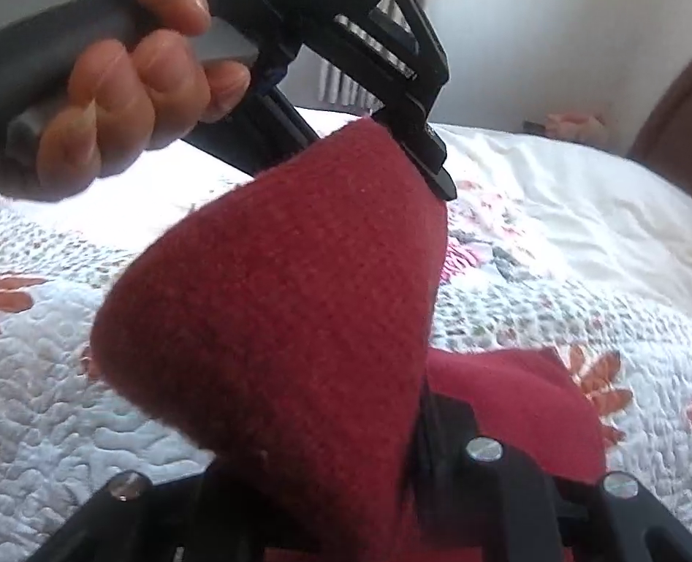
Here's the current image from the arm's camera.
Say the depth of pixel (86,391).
It's roughly 0.300 m from the lens.

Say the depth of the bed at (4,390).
It's roughly 0.282 m from the lens.

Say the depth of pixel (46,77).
It's roughly 0.065 m from the lens.

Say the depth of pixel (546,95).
It's roughly 1.621 m from the lens.

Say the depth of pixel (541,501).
It's roughly 0.061 m from the lens.

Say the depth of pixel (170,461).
It's roughly 0.264 m from the lens.

